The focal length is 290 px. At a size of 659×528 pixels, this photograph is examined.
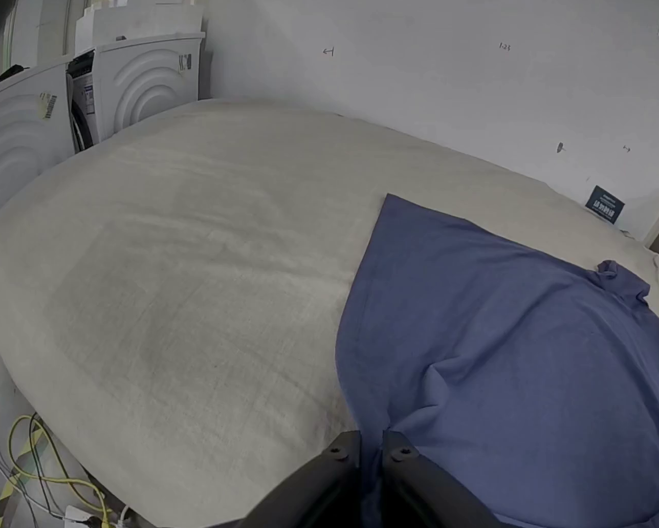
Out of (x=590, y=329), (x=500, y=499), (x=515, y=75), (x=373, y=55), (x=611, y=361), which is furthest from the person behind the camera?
(x=373, y=55)

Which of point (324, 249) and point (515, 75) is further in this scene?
point (515, 75)

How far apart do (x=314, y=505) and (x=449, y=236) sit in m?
0.43

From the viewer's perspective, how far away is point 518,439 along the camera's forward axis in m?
0.19

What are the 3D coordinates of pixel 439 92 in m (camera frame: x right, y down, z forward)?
(0.388, -0.672, 0.942)

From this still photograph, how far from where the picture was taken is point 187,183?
0.47 metres

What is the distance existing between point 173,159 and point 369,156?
441 millimetres

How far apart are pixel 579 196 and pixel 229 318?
1.32 metres

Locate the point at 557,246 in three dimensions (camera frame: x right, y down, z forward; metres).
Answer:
(0.475, -0.055, 0.486)

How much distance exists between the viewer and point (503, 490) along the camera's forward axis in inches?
5.86

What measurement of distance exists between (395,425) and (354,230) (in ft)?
0.89

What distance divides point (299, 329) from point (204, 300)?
0.337 ft

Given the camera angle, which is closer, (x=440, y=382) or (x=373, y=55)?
(x=440, y=382)

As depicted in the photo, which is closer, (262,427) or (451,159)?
(262,427)

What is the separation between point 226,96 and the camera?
50.47 inches

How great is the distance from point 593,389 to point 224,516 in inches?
16.12

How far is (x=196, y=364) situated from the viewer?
0.22 m

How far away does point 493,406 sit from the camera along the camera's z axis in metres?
0.21

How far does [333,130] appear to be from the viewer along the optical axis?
2.702ft

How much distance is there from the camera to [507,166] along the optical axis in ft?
3.20

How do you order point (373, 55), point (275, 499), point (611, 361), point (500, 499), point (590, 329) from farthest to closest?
point (373, 55), point (590, 329), point (611, 361), point (500, 499), point (275, 499)

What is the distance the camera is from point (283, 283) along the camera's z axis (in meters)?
0.31

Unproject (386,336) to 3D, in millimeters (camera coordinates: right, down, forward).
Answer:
(54, 69, 267)
